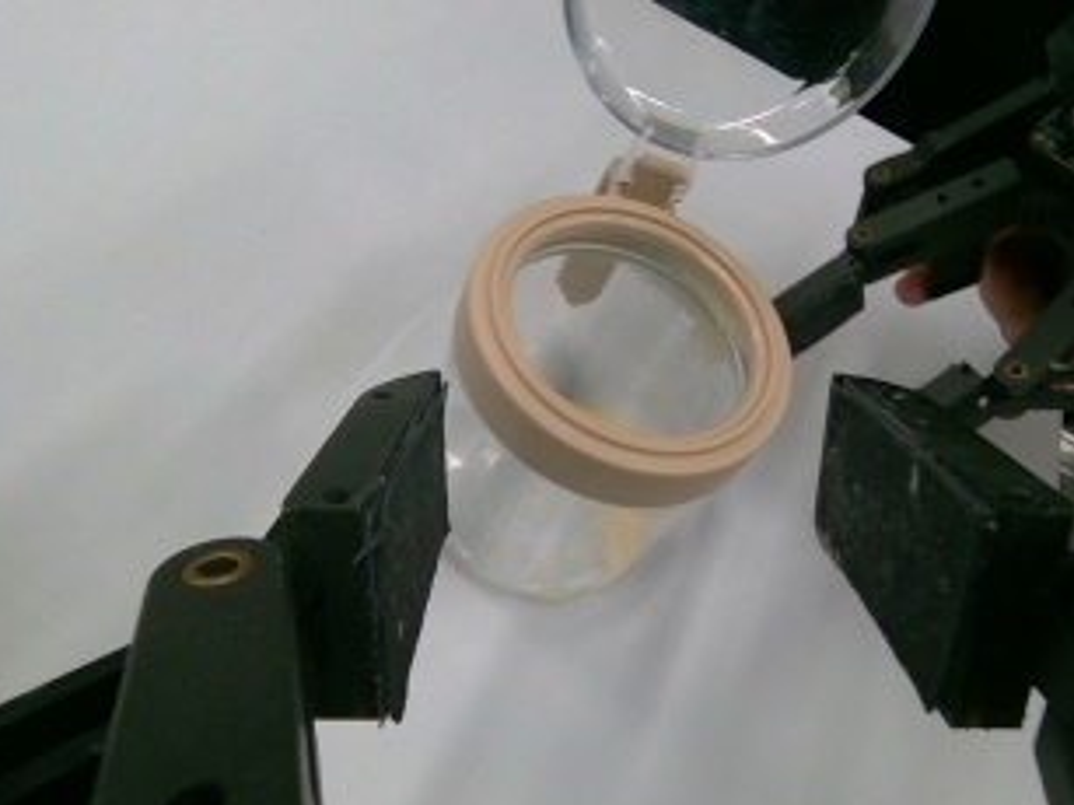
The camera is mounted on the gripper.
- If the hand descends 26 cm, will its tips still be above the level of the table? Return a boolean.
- false
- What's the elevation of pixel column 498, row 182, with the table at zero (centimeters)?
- around 0.0 cm
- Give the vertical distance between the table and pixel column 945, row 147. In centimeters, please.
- around 11.1 cm
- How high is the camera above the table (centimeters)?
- around 22.1 cm
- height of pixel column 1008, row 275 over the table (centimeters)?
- around 8.6 cm
